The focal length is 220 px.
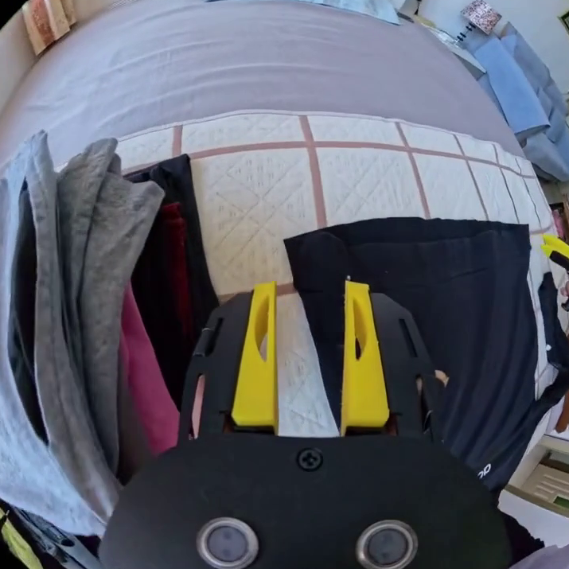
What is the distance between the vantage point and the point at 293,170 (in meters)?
0.27

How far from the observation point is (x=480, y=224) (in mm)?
304

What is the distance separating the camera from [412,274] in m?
0.28

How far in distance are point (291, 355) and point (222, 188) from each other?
0.22 m

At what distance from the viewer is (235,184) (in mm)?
263

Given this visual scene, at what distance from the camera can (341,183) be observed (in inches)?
11.22

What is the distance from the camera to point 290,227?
0.27 metres

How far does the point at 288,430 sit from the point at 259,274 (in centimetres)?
19.6

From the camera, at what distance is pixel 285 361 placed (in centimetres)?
25.0

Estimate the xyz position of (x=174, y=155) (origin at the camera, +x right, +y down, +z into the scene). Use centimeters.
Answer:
(-14.6, -16.8, 24.7)

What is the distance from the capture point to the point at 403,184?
0.30 m

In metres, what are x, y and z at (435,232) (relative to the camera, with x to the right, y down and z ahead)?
(0.233, -0.082, 0.293)

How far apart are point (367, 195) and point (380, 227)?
5.0 cm

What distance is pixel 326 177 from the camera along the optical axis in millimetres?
281

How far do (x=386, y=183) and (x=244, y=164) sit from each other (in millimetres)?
206

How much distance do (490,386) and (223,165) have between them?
56.8cm

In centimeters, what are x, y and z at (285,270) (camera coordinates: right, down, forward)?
(0.1, -1.6, 26.2)

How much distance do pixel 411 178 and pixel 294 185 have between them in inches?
7.62
